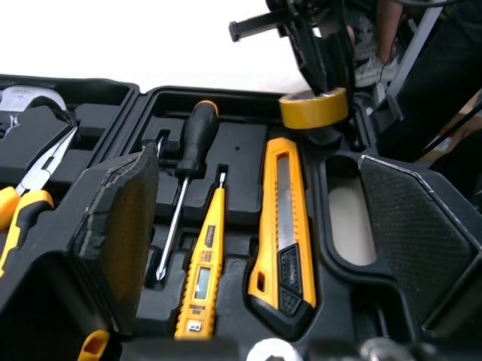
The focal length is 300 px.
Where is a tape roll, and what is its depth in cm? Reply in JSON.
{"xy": [305, 110], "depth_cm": 20.9}
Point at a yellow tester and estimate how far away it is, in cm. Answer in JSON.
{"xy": [198, 312], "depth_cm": 15.2}
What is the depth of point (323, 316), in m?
0.150
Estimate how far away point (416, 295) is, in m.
0.072
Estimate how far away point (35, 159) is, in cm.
21.1
